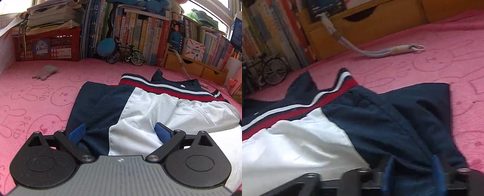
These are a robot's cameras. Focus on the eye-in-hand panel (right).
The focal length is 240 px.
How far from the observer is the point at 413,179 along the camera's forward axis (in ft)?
0.436

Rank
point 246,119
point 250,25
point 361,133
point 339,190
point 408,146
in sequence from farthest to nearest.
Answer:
point 250,25 → point 246,119 → point 361,133 → point 408,146 → point 339,190

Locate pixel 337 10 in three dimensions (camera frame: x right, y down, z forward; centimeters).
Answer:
(-6.2, -18.9, 49.7)

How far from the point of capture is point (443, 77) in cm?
27.5

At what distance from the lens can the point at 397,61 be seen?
371 millimetres

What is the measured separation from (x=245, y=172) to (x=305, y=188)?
12.7 centimetres

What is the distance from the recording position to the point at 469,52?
0.996 ft

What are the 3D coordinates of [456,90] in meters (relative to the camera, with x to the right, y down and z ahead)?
(0.098, -0.008, 0.240)

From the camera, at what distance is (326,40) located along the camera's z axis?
0.500m

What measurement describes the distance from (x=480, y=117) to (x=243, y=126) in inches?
11.59

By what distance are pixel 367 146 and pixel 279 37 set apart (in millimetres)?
493

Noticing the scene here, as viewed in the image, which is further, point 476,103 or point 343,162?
point 476,103

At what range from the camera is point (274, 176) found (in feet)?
0.546

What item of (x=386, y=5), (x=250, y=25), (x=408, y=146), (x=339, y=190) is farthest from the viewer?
(x=250, y=25)

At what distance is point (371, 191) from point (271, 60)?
21.71 inches

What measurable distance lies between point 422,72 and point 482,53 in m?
0.086

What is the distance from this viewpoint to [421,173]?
0.436 ft

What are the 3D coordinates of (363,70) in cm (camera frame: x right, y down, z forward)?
(0.1, -4.4, 39.1)

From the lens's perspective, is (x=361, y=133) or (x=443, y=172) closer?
(x=443, y=172)

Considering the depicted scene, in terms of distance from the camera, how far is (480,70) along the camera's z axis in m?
0.254

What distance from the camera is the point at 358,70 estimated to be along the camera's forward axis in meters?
0.404

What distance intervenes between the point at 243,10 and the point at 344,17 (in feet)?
0.916
